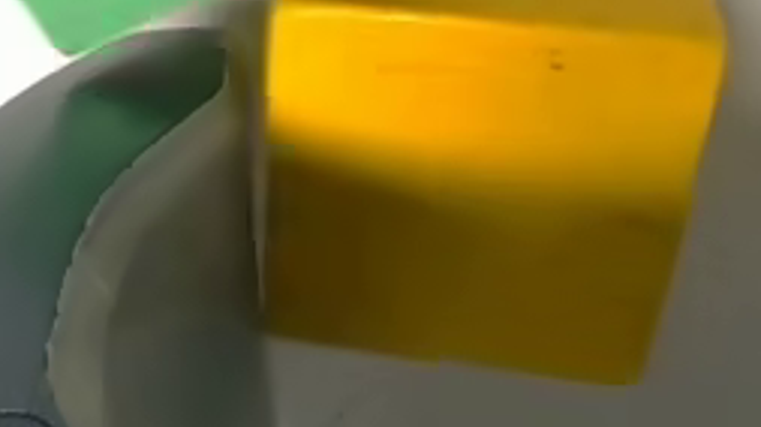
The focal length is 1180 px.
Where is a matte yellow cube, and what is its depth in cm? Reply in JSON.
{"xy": [497, 55], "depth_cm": 10.1}
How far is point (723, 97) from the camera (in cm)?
14.4
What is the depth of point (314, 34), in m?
0.104
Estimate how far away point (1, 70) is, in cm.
16.4
